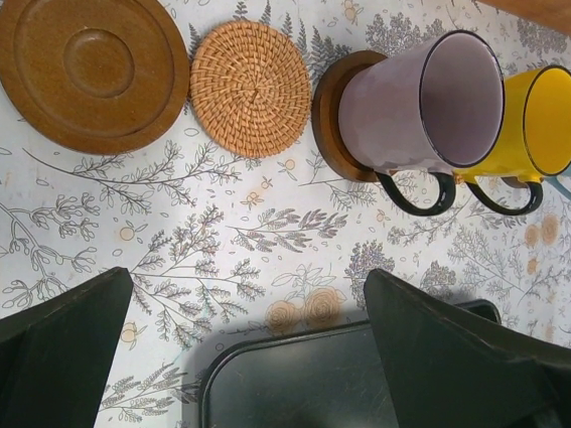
approach-axis distance from the jaw tips to the dark wood coaster at pixel x=91, y=58: 14.5 centimetres
lateral move to align with the yellow cup at pixel x=541, y=93: right by 24.7 centimetres
the yellow cup at pixel x=541, y=93 along-axis offset from the jaw tips: 21.5 centimetres
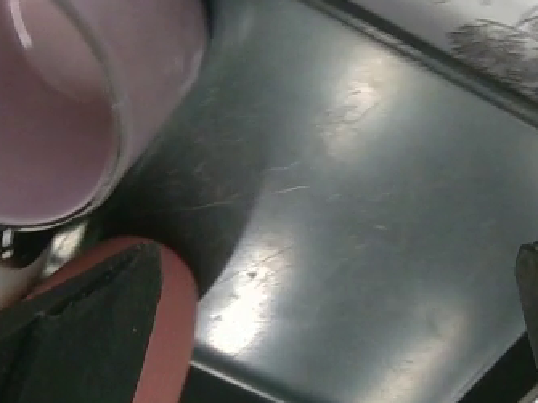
approach-axis distance from the jaw tips to the pink cup at pixel x=12, y=53: 10.8 centimetres
lateral move to align with the pink cup at pixel x=12, y=53: left by 12.7 centimetres
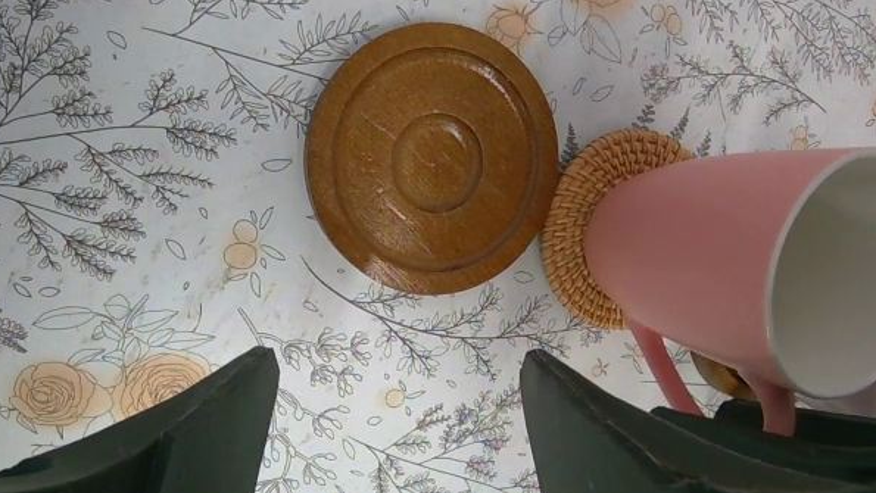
approach-axis distance from the jaw tips to the woven coaster at pixel x=629, y=153: 13.6 centimetres
lateral move to align with the pink cup: right by 10.5 centimetres
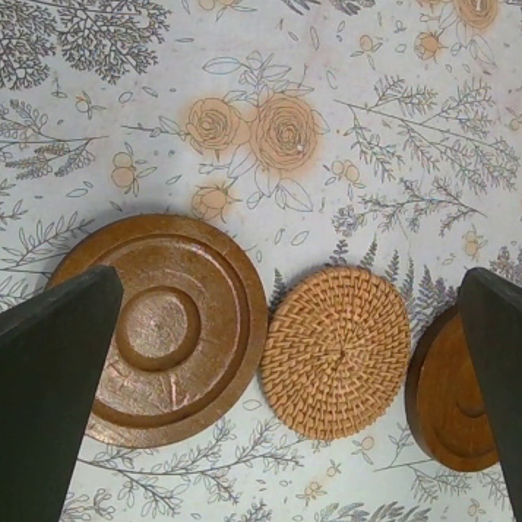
approach-axis distance from the jaw tips to the woven coaster at pixel x=335, y=357: 5.7 centimetres
lateral move to align with the woven coaster at pixel x=335, y=357: right by 2.3 centimetres
